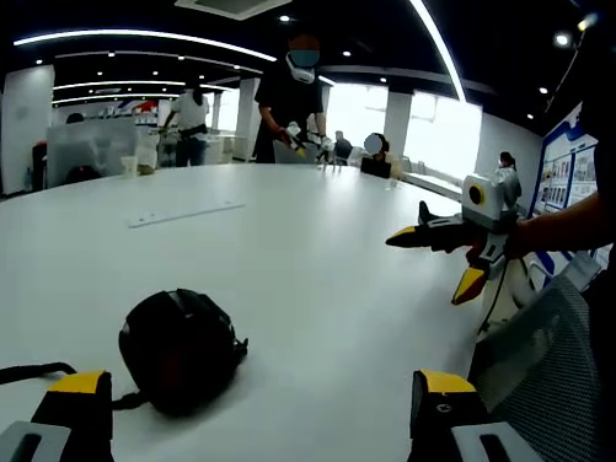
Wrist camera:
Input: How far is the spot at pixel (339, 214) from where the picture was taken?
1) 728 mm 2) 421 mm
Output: 1)
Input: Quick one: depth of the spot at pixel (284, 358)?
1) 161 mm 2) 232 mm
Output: 2)
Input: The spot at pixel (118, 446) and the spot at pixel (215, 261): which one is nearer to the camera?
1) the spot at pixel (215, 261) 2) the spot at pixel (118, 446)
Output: 2)
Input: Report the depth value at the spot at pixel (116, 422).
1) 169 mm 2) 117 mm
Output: 2)
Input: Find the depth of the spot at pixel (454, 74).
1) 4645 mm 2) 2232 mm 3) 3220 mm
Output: 3)
